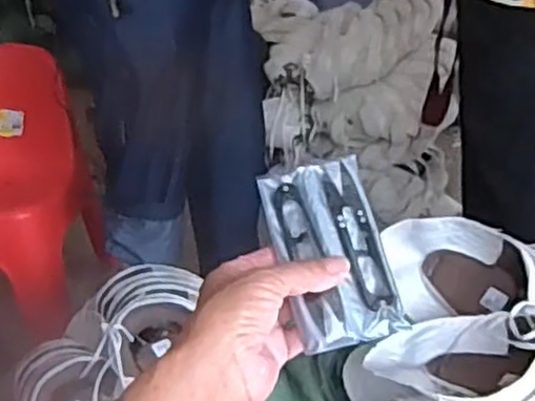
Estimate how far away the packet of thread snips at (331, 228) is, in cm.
47.4
